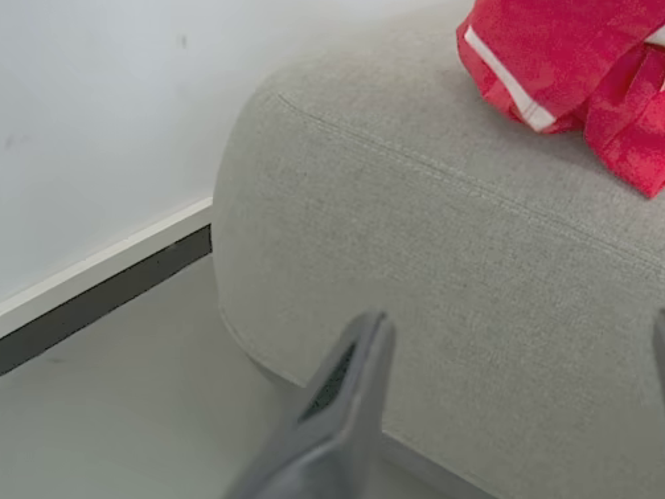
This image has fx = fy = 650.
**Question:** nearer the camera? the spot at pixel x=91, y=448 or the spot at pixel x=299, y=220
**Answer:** The spot at pixel x=299, y=220 is closer.

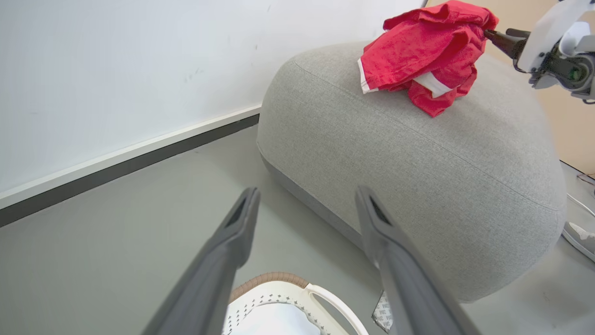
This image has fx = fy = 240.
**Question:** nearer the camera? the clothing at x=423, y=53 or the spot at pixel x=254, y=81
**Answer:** The clothing at x=423, y=53 is closer.

